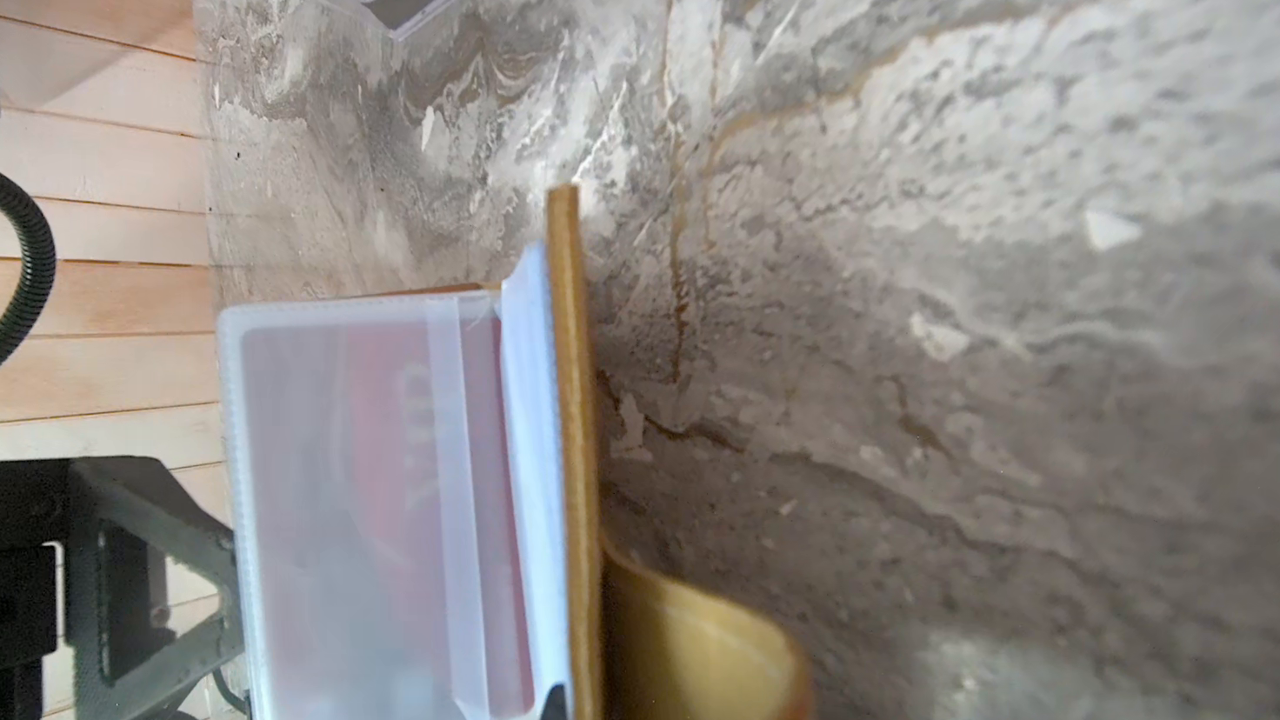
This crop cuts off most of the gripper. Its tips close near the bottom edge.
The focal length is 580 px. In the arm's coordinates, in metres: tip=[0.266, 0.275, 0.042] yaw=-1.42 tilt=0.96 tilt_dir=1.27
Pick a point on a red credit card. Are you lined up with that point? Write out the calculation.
Red credit card: at (406, 458)
Going straight down, the gripper lands at: (696, 652)
Error right in the picture ≈ -0.041 m
Error up in the picture ≈ 0.034 m
Picture right, in the arm's axes = (cos(yaw), sin(yaw)) = (cos(-1.42), sin(-1.42)) = (0.150, -0.989)
Picture up, in the arm's axes = (-sin(yaw), cos(yaw)) = (0.989, 0.150)
Move = error right × picture right + error up × picture up = -0.041 × (0.150, -0.989) + 0.034 × (0.989, 0.150) = (0.027, 0.046) m
Goal = tip + move = (0.266, 0.275) + (0.027, 0.046) = (0.293, 0.321) m
Length of the move = √(0.027² + 0.046²) = 0.053 m
Lined up (within 0.02 m)? 0.053 ≥ 0.02, so no
